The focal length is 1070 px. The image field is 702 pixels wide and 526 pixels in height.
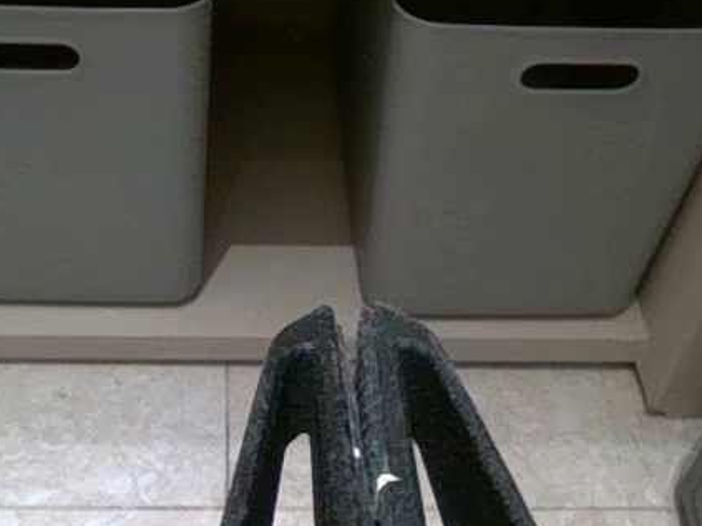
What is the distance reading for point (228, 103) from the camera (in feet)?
3.60

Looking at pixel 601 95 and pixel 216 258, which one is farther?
pixel 216 258

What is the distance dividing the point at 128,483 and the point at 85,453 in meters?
0.04

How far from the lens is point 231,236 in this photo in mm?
964

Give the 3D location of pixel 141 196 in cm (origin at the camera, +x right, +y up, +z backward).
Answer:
(-15.7, 4.8, -79.1)

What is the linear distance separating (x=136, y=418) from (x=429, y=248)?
0.27 meters

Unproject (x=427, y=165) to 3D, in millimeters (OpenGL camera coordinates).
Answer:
(51, 68, -775)

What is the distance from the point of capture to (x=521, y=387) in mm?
931

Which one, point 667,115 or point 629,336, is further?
point 629,336

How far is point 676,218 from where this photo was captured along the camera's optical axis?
0.87 m

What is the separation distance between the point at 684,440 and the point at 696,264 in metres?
0.17

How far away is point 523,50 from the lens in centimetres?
70.7

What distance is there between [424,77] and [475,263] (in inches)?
7.47

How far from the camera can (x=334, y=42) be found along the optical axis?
3.854 feet

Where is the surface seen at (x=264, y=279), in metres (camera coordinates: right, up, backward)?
(-0.077, -0.015, -0.929)

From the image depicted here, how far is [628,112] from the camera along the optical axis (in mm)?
754

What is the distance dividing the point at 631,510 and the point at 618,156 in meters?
0.28

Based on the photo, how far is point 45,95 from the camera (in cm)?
71.5

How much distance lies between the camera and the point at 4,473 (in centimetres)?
80.5

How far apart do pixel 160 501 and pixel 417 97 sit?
357mm
